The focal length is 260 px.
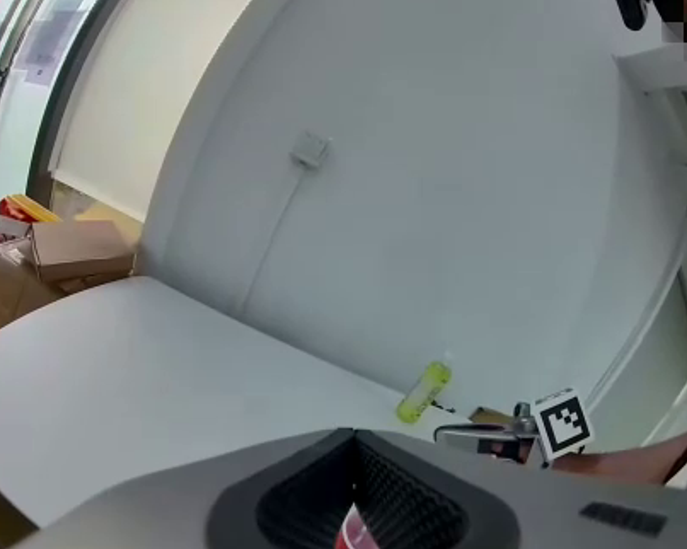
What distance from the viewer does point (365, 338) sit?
0.825m

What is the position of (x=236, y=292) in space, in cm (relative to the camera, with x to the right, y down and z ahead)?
(-33.0, 5.0, 75.9)

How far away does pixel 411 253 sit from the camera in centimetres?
76.9

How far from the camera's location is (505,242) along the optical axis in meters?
0.782

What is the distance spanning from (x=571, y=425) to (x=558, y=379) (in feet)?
3.934

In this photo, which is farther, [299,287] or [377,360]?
[377,360]

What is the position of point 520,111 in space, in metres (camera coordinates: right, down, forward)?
(0.564, -0.550, 0.678)

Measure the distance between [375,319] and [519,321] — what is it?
581mm

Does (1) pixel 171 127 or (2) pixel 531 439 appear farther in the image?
(1) pixel 171 127

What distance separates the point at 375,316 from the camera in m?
0.808

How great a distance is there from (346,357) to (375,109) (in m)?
0.762

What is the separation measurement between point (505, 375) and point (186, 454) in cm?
114.6

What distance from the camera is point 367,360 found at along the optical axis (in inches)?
33.33

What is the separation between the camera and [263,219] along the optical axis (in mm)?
716

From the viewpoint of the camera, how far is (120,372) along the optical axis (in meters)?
0.350

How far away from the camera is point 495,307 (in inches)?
33.02

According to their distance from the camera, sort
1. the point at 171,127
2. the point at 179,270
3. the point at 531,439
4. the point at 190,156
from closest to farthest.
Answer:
the point at 531,439 < the point at 190,156 < the point at 179,270 < the point at 171,127

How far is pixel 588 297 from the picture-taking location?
2.890 feet

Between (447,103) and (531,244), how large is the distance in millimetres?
546

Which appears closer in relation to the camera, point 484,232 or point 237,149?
point 237,149

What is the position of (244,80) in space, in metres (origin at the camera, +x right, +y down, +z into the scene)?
(-0.269, -0.536, 0.611)

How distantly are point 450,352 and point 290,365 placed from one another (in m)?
0.590

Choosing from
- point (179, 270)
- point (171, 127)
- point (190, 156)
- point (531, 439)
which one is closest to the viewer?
point (531, 439)
